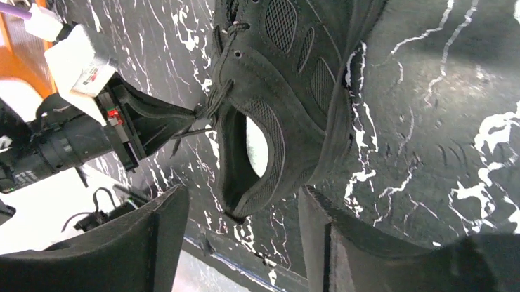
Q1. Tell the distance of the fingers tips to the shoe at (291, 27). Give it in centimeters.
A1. 9.6 centimeters

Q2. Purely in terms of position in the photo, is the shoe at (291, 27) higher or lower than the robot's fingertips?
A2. higher

